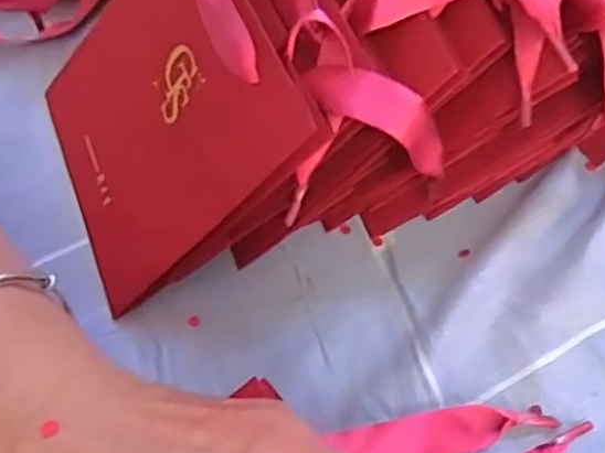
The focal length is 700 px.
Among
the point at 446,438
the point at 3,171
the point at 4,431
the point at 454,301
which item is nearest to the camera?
the point at 4,431

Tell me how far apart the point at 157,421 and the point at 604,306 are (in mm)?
209

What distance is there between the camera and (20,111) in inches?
15.46

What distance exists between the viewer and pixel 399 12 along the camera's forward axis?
0.885 feet

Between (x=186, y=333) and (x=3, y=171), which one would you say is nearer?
(x=186, y=333)

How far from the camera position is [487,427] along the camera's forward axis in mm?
283

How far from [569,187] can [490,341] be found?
3.45 inches

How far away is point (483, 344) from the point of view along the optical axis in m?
0.299

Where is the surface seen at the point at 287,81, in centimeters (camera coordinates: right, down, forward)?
(-0.5, -5.5, 27.3)

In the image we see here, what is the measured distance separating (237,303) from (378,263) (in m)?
0.068

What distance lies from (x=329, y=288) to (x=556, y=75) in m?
0.133

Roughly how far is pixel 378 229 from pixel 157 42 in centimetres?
13.3

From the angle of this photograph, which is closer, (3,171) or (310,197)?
(310,197)

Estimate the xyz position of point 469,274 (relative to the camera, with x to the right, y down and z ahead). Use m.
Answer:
(0.074, 0.022, 0.305)

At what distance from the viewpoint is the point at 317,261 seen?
33.1 cm

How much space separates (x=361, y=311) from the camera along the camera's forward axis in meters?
0.314

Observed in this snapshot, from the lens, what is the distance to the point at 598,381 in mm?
294

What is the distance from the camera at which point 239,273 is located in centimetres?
33.1

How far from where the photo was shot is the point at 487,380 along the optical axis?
0.969ft

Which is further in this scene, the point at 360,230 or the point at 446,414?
the point at 360,230

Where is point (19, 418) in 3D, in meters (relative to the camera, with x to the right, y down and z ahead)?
(-0.083, 0.057, 0.205)

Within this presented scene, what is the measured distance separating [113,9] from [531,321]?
0.845 ft

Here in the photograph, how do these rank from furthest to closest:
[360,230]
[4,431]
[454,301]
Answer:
1. [360,230]
2. [454,301]
3. [4,431]
